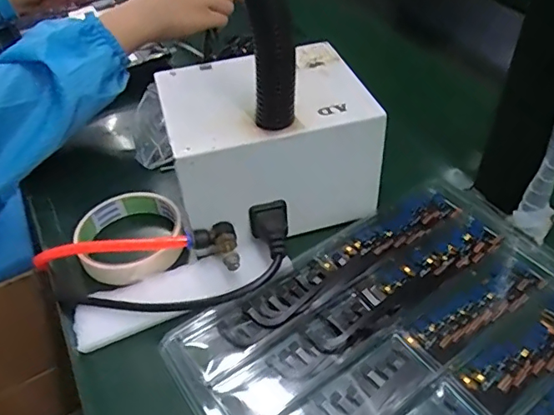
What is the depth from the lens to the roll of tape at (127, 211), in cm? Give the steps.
Edge pixels: (72, 234), (182, 234)
Actual size across the view ≈ 8.8 cm
Apparent size = 182 − 72 = 110 px
Focal length ≈ 510 px
Distance = focal length × actual size ÷ apparent size = 510 × 8.8 ÷ 110 = 40.8 cm
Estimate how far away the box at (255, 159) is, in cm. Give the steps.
Edge pixels: (173, 158), (385, 120)
Actual size across the view ≈ 18.0 cm
Apparent size = √((385 − 173)² + (158 − 120)²) = 215 px
Distance = focal length × actual size ÷ apparent size = 510 × 18.0 ÷ 215 = 42.7 cm
